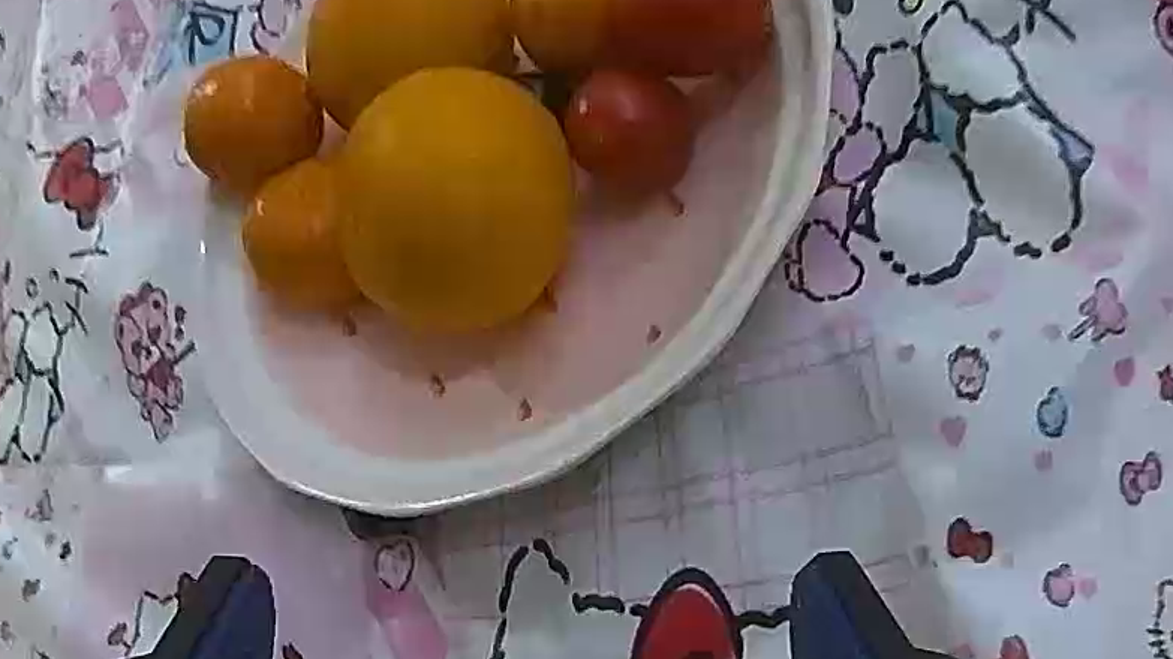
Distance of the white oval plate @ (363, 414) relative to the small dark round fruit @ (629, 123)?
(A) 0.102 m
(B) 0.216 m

A

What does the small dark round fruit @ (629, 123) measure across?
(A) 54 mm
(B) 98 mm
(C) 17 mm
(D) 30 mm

D

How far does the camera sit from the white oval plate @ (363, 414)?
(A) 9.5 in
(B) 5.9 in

A

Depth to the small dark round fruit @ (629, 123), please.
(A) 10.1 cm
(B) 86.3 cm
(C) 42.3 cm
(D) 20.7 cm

D

